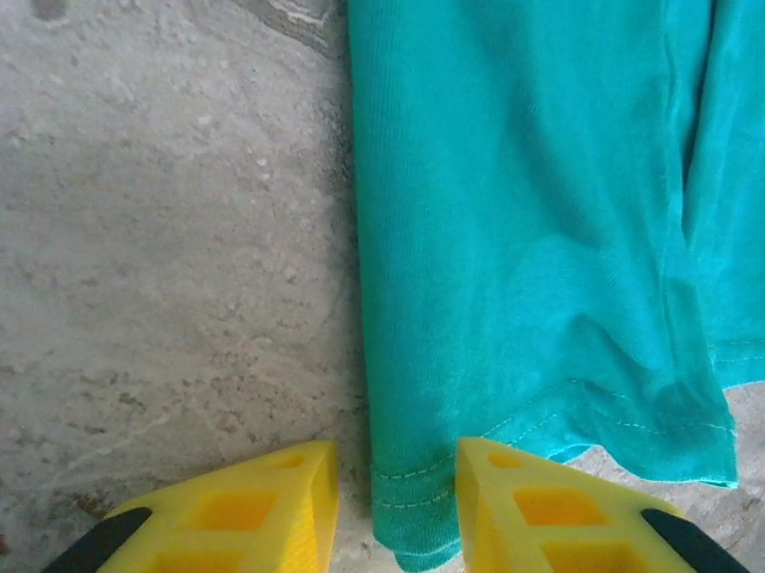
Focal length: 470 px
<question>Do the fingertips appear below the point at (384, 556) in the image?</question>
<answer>No</answer>
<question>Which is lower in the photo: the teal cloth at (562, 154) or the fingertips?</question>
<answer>The fingertips</answer>
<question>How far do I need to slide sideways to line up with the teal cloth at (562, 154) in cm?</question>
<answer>Right by 3.5 centimetres</answer>
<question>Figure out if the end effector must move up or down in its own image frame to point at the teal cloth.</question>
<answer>Up</answer>
